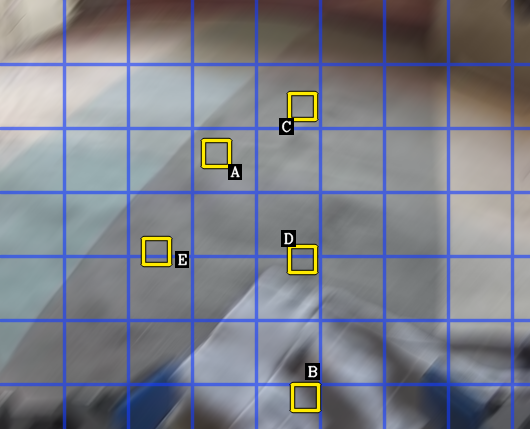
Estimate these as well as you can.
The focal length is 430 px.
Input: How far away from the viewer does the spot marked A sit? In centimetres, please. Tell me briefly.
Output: The depth is 37.9 cm.
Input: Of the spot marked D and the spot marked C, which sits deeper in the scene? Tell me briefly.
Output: The spot marked C is farther.
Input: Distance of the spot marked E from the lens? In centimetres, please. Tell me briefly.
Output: 28.1 cm or so.
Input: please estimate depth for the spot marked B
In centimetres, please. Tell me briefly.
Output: Estimated at 18.2 cm.
